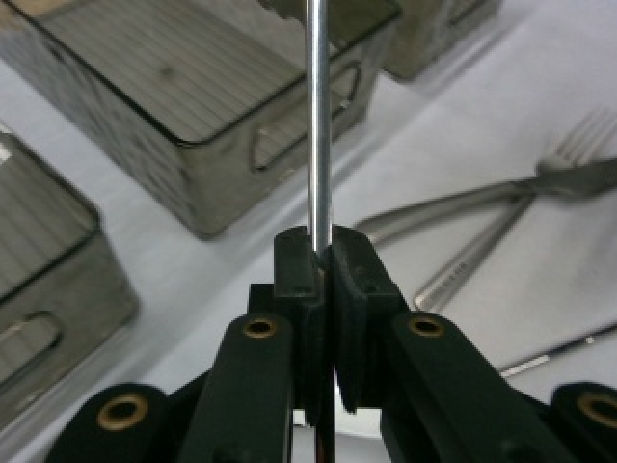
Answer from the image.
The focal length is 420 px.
* **pixel [99, 29]/pixel [259, 263] closer to camera:** pixel [259, 263]
* **lens-to-pixel [363, 93] distance:** 26 centimeters
* **pixel [66, 404] or pixel [305, 386] in front:** pixel [305, 386]
* **distance camera to pixel [56, 163]:** 25 centimeters
